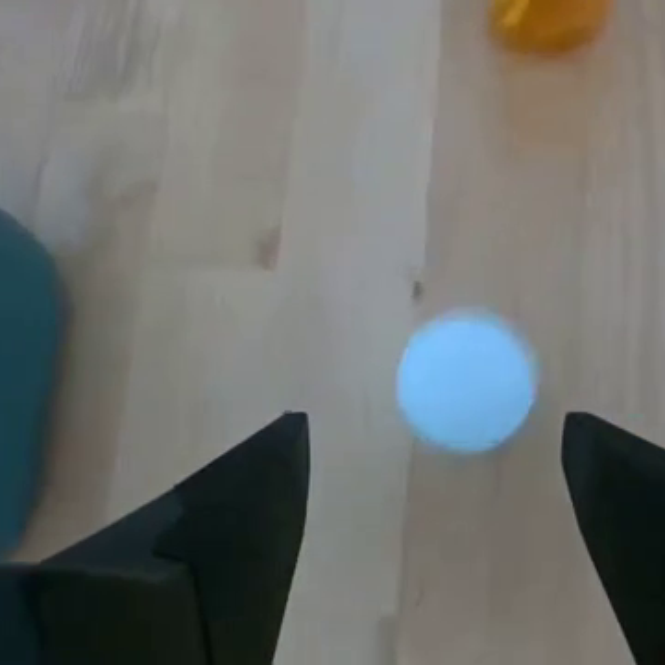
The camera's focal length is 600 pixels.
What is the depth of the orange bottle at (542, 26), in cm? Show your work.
Actual size ≈ 3.3 cm
Edge pixels: (492, 26), (601, 26)
Size in the image = 601 - 492 = 109 px
Distance = focal length · actual size / size in the image = 600 · 3.3 / 109 = 18.2 cm
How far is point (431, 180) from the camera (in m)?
0.186
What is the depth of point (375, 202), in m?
0.188
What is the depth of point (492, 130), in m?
0.186
